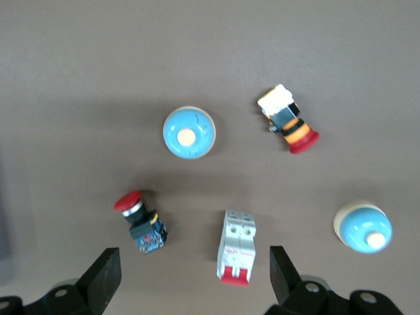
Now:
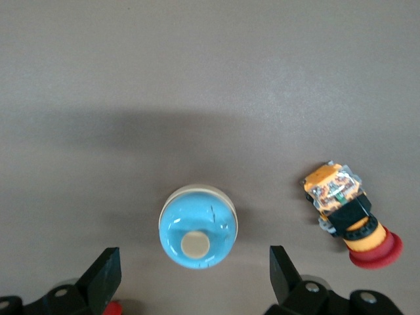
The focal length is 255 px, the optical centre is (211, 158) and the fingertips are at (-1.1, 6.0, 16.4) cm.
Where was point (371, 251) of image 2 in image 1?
[299, 141]
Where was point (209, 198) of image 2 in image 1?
[194, 111]
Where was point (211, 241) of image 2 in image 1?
[197, 135]
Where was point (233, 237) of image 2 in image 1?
[212, 137]
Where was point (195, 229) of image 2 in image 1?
[186, 128]
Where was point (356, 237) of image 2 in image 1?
[289, 132]
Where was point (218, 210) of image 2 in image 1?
[201, 117]
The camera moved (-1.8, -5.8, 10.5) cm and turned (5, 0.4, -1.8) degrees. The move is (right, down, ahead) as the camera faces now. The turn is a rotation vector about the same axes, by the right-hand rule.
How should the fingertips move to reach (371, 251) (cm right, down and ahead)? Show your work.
In image 1: (299, 141)
Lens distortion: small
With the camera's turn undone = (299, 141) rotated by (-5, -0.4, 1.8) degrees = (297, 166)
Shift in y = 166 − 251 = -85 px
Pixels from centre = 166 − 158 = 8 px
Depth = (focal length × move down − pixels from centre × move ahead) / shift = (255 × (-5.8) − 8 × 10.5) / (-85) = (-1479 − 84) / (-85) = -1563 / (-85) = 18.4 cm
Right of the camera ≈ 11.7 cm
Down from the camera ≈ 6.8 cm
From the fingertips = (right, down, depth) − fingertips = (11.7, 6.8, 18.4) − (-1.1, 6.0, 16.4) = (12.8, 0.8, 2.0) cm
Between the fingers? no
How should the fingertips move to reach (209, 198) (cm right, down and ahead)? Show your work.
In image 1: (194, 111)
Lens distortion: small
With the camera's turn undone = (194, 111) rotated by (-5, -0.4, 1.8) degrees = (194, 133)
Shift in y = 133 − 198 = -65 px
Pixels from centre = 133 − 158 = -25 px
Depth = (focal length × move down − pixels from centre × move ahead) / shift = (255 × (-5.8) − (-25) × 10.5) / (-65) = (-1479 − (-262.5)) / (-65) = -1216.5 / (-65) = 18.7 cm
Right of the camera = (x − centre x) × depth / focal length = (209 − 211) × 18.7 / 255 = -0.1 cm
Down from the camera = (y − centre y) × depth / focal length = (198 − 158) × 18.7 / 255 = 2.9 cm
From the fingertips = (right, down, depth) − fingertips = (-0.1, 2.9, 18.7) − (-1.1, 6.0, 16.4) = (1.0, -3.1, 2.3) cm
Between the fingers? no
